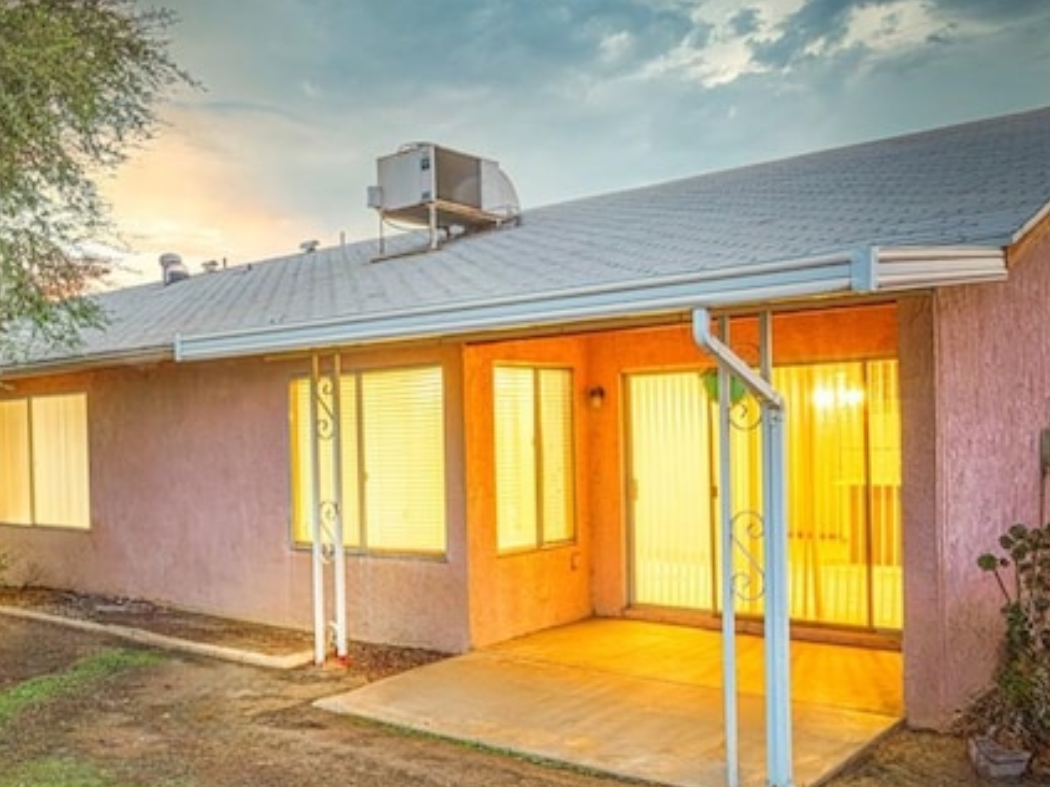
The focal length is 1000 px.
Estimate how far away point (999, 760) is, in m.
5.188
